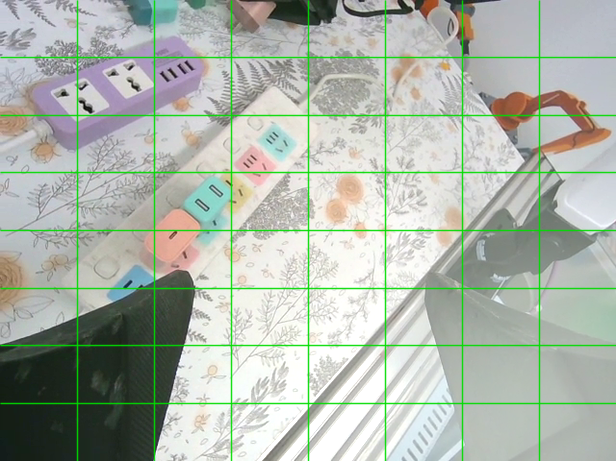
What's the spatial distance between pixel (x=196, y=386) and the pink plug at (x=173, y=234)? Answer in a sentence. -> My estimate is 14.2 centimeters.
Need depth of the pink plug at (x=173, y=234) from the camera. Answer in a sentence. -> The depth is 29.0 centimeters.
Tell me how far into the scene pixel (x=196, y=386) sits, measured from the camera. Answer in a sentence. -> The depth is 33.1 centimeters.
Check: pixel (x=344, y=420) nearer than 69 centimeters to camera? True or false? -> True
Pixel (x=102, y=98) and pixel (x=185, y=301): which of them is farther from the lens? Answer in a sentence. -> My answer is pixel (x=102, y=98).
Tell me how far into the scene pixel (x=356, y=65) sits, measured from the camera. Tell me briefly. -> Roughly 55.5 centimeters.
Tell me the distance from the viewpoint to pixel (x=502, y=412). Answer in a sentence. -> Pixel (x=502, y=412) sits about 8.9 centimeters away.
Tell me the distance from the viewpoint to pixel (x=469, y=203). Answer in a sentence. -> The depth is 57.7 centimeters.
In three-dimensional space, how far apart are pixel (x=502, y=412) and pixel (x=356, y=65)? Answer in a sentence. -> It's about 54.8 centimeters.
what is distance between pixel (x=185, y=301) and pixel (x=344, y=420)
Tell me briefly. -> About 30.8 centimeters, straight-line.
